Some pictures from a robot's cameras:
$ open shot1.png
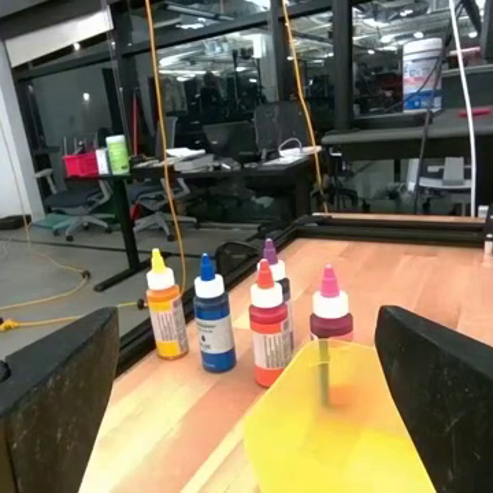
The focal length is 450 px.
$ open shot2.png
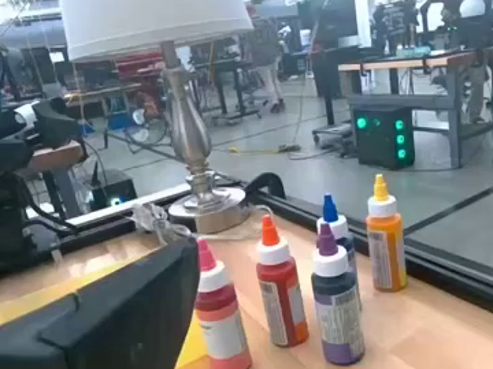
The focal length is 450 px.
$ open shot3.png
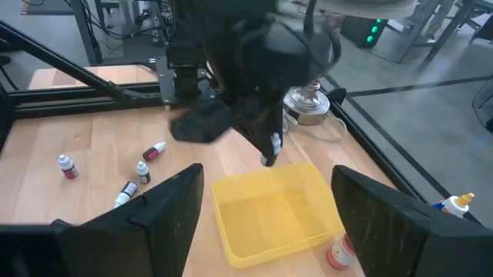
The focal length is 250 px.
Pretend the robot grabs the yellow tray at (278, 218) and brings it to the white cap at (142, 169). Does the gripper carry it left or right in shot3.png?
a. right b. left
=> b
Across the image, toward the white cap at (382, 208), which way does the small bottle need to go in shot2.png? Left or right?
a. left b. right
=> b
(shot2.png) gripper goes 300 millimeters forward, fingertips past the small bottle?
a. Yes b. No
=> a
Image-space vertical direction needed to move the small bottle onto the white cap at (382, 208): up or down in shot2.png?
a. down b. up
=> b
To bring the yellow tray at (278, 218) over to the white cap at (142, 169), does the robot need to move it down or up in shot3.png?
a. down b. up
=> b
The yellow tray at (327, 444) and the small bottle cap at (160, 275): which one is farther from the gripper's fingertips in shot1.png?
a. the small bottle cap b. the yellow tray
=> a
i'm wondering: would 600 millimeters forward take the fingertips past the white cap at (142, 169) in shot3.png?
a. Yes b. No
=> a
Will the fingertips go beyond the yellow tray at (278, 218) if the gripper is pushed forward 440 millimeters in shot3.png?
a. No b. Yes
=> b
